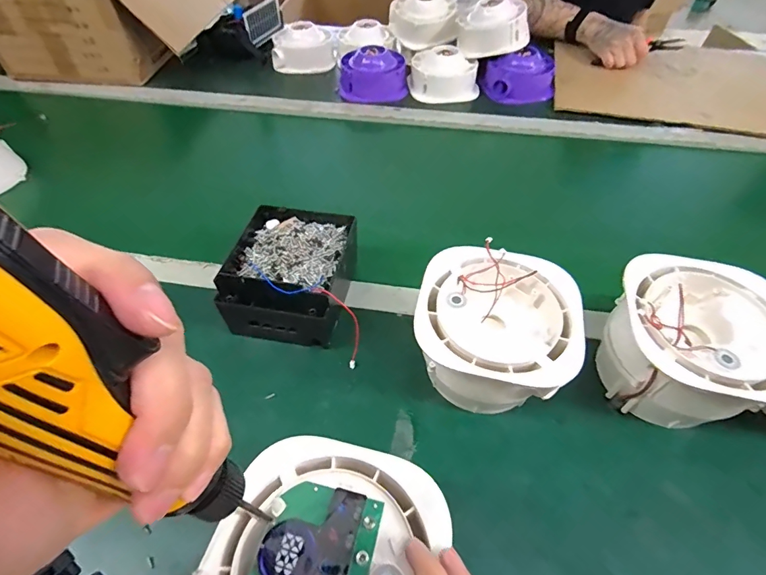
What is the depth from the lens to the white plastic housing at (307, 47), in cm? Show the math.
Edges: (271, 50), (335, 50)
Physical span parallel to the image plane ≈ 13.7 cm
Apparent span = 335 − 271 = 64 px
Focal length ≈ 410 px
Depth = focal length × physical span / apparent span = 410 × 13.7 / 64 = 87.8 cm
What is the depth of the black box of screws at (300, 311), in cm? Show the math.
Edges: (214, 277), (352, 277)
Physical span parallel to the image plane ≈ 15.7 cm
Apparent span = 352 − 214 = 138 px
Depth = focal length × physical span / apparent span = 410 × 15.7 / 138 = 46.6 cm
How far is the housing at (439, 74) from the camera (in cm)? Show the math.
Edges: (407, 77), (476, 77)
Physical span parallel to the image plane ≈ 13.7 cm
Apparent span = 476 − 407 = 69 px
Depth = focal length × physical span / apparent span = 410 × 13.7 / 69 = 81.4 cm
